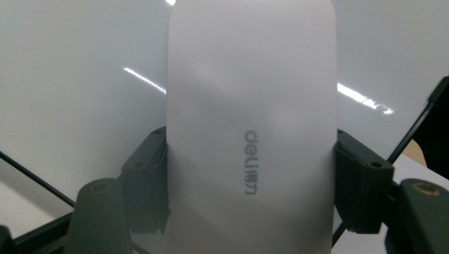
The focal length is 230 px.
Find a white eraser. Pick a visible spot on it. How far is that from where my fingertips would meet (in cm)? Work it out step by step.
Where the fingertips would meet: at (242, 140), depth ~ 11.2 cm
White eraser: at (252, 122), depth ~ 8.2 cm
Ahead = object depth - fingertip depth = 8.2 - 11.2 = -3.0 cm
Right of the fingertips ~ 0.1 cm
Down from the fingertips ~ -0.8 cm
Total distance = sqrt(ahead**2 + right**2 + down**2) = sqrt((-3.0)**2 + 0.1**2 + (-0.8)**2) = 3.1 cm
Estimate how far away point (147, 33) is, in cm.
9.9
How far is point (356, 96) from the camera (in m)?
0.102
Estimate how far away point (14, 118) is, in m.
0.120
